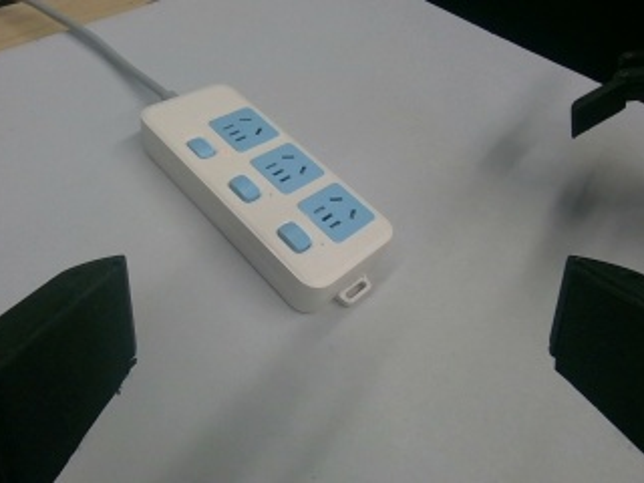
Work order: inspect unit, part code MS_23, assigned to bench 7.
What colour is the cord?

The cord is grey.

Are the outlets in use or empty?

Empty, nothing plugged in

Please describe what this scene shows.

A power strip with three outlets lies on a plain, pale surface, with its cord running off toward the upper left. Dark gripper fingers show at the left and right edges of the view. A strip of wood is visible in the top left corner.

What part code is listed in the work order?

The part code listed is MS_23.

What's the front-to-back distance from the spot at [73, 369] to the power strip seen at [266, 190], relative to the camera in mm? No need to be exact.

about 182 mm

Find the real distance, not the image one, between the spot at [127, 141] and the power strip seen at [266, 190]. Measure in mm. No need to be exact.

about 113 mm

What is the distance between the camera and the spot at [530, 280] in mm? No need to be exact.

about 292 mm

